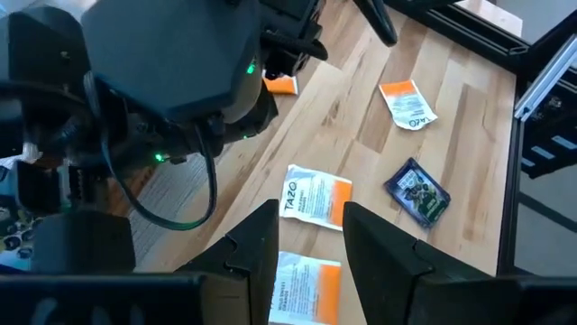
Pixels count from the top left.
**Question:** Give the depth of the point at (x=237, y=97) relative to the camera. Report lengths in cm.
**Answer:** Close to 12.1 centimeters.

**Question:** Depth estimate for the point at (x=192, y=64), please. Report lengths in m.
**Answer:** Roughly 0.112 meters.

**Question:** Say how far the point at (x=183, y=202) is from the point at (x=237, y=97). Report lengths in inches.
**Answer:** Around 8.6 inches.

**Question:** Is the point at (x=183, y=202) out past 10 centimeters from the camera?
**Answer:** Yep.

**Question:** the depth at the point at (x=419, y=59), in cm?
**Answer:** The camera is 49.6 centimeters from the point at (x=419, y=59).

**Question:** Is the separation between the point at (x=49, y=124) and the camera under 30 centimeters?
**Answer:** Yep.

